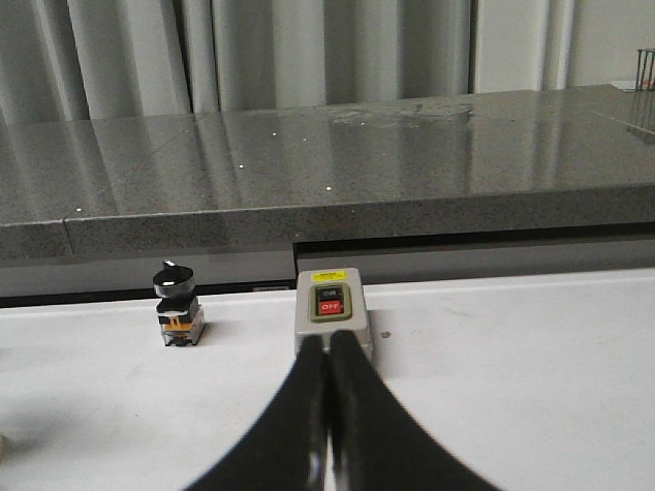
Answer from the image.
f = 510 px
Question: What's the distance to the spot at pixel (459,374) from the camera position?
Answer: Approximately 0.399 m.

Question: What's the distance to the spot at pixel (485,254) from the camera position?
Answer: Approximately 0.528 m.

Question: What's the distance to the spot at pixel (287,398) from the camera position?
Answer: Approximately 0.085 m.

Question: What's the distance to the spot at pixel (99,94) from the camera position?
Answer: Approximately 1.027 m.

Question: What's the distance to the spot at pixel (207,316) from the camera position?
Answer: Approximately 0.503 m.

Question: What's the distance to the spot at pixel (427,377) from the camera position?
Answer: Approximately 0.398 m.

